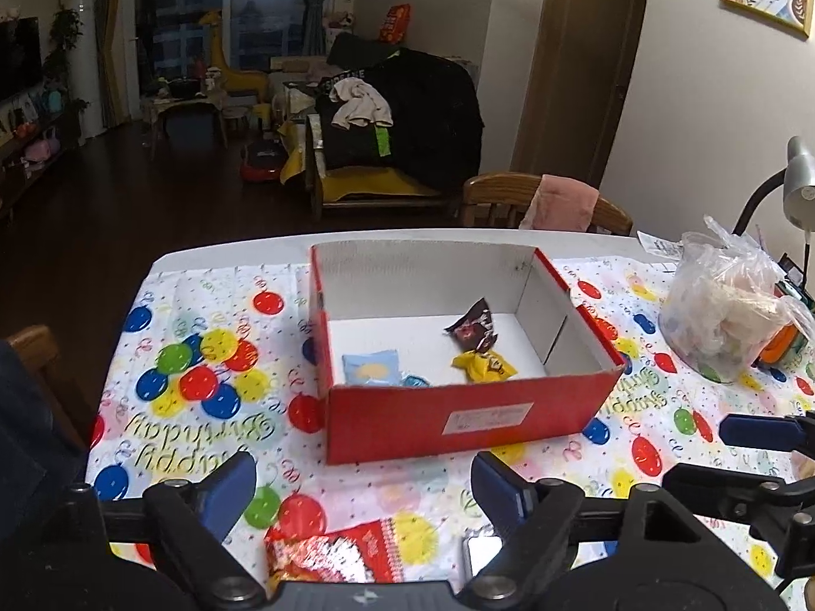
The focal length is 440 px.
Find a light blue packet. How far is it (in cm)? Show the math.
Location: (371, 369)
Opposite edges: (344, 373), (398, 367)
Size in pixels = sqrt((398 - 344)**2 + (373 - 367)**2) = 54 px
True size ~ 6.0 cm
Depth = focal length * true size / size in pixels = 440 * 6.0 / 54 = 48.9 cm
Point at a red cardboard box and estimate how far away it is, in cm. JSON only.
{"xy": [462, 418], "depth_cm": 36.9}
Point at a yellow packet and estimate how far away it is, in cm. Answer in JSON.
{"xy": [486, 365], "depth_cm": 46.5}
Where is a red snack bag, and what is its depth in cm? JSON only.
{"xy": [337, 553], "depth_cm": 30.7}
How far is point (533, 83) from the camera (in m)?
1.92
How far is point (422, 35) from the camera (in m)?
2.32
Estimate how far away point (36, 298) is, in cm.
164.4
